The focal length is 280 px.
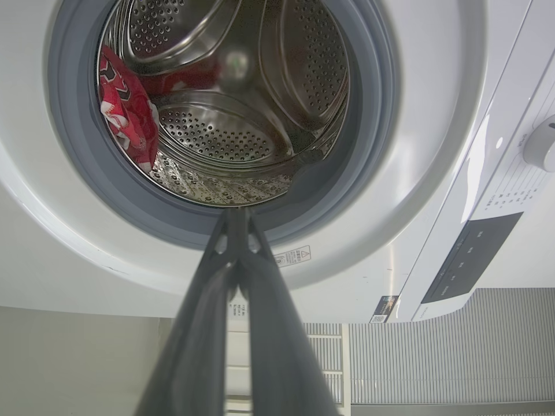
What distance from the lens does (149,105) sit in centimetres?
55.1

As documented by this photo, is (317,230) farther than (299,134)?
No

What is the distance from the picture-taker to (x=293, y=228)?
1.213 feet

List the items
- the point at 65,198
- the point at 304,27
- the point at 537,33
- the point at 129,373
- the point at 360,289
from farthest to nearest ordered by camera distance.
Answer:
1. the point at 129,373
2. the point at 304,27
3. the point at 360,289
4. the point at 65,198
5. the point at 537,33

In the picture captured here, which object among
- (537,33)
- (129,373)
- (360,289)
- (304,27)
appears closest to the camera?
(537,33)

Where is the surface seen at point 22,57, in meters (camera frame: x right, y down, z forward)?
(-0.242, -0.144, 0.233)

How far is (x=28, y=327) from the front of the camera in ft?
1.957

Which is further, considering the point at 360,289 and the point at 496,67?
the point at 360,289

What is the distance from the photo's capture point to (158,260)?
0.391m

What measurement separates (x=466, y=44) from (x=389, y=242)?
215mm

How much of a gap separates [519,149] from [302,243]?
0.252 meters

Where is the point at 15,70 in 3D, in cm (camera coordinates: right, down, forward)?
(-25.6, -13.5, 23.9)

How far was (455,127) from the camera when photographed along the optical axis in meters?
0.293

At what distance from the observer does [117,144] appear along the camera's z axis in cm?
36.4

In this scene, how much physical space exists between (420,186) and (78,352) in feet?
3.288

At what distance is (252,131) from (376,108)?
461 mm

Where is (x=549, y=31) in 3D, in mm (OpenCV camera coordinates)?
(230, -149, 250)

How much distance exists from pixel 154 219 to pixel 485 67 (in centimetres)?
37.7

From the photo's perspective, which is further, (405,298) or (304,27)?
(304,27)

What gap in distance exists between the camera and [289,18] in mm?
550

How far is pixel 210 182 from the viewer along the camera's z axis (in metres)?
0.696

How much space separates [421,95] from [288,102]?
16.27 inches

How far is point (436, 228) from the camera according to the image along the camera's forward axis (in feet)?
1.189
